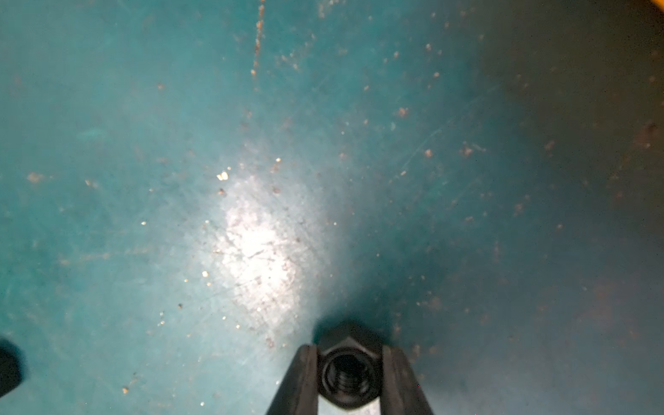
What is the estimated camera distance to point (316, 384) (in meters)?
0.09

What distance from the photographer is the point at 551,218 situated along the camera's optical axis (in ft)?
0.28

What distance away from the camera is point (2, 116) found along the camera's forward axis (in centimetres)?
10.3

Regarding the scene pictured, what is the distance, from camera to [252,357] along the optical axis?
0.337ft

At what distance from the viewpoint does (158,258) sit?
0.10 meters

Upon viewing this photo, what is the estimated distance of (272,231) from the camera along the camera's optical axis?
0.10 m

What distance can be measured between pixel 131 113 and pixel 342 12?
7.5cm

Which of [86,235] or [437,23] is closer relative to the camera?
[437,23]

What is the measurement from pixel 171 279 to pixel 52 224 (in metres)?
0.05

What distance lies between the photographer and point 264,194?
0.312ft

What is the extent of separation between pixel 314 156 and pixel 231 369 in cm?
7.7

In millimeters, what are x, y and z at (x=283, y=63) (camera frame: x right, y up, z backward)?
(-15, 42, -89)

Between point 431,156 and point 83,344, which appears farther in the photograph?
point 83,344

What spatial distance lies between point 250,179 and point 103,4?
0.07 meters

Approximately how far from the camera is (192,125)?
9.5 centimetres

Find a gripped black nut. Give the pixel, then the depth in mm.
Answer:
(349, 383), 89 mm

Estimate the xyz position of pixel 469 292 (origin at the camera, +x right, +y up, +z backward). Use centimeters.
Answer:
(4.4, -2.5, -9.1)
